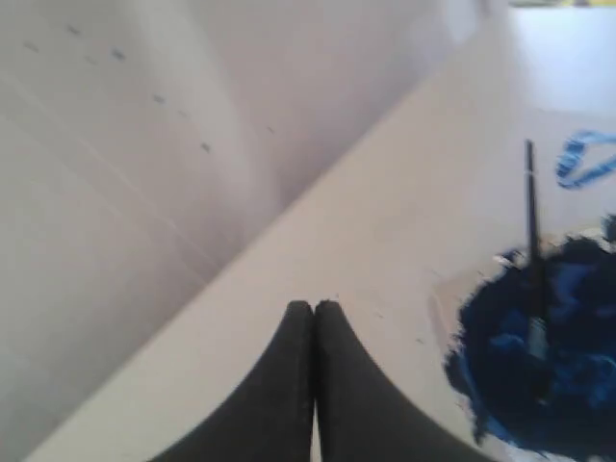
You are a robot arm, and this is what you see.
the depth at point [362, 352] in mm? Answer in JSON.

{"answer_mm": 91}

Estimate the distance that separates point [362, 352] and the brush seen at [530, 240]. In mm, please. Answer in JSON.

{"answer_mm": 509}

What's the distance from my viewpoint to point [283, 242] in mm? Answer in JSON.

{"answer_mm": 758}

